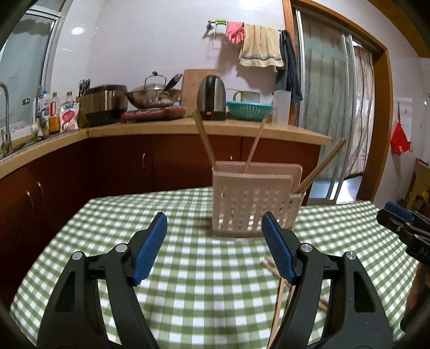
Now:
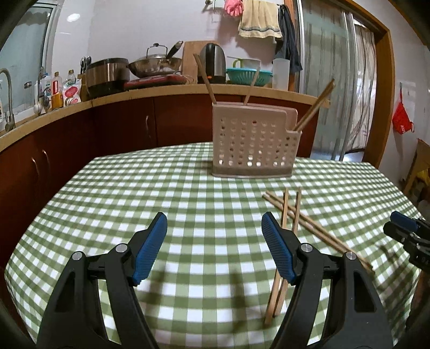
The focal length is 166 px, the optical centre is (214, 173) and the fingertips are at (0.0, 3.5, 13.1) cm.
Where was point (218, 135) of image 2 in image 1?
[218, 200]
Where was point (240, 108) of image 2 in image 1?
[242, 177]
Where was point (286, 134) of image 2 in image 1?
[289, 199]
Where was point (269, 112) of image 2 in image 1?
[273, 180]
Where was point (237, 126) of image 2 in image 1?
[239, 194]
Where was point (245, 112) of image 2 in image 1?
[247, 181]
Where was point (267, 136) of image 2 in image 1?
[269, 202]
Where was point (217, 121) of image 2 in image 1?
[218, 188]
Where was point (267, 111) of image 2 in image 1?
[270, 179]
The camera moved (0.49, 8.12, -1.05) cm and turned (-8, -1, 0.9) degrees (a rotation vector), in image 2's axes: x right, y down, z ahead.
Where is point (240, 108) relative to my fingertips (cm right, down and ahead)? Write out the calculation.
In image 1: (242, 177)
Lens distortion: too large to triangulate
Depth by eye ≈ 26.8 cm
Right of the camera ≈ 4.4 cm
Down from the camera ≈ -11.2 cm
From the fingertips = (right, down, depth) - fingertips = (4.4, -11.2, 26.8) - (0.0, 3.5, 13.1) = (4.4, -14.7, 13.7) cm
Between the fingers? no
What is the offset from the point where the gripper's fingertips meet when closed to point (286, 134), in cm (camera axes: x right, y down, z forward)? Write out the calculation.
In image 1: (289, 199)
Lens distortion: too large to triangulate
Depth by eye ≈ 29.6 cm
Right of the camera ≈ 13.9 cm
Down from the camera ≈ -7.5 cm
From the fingertips = (right, down, depth) - fingertips = (13.9, -7.5, 29.6) - (0.0, 3.5, 13.1) = (13.9, -11.0, 16.5) cm
Between the fingers? no
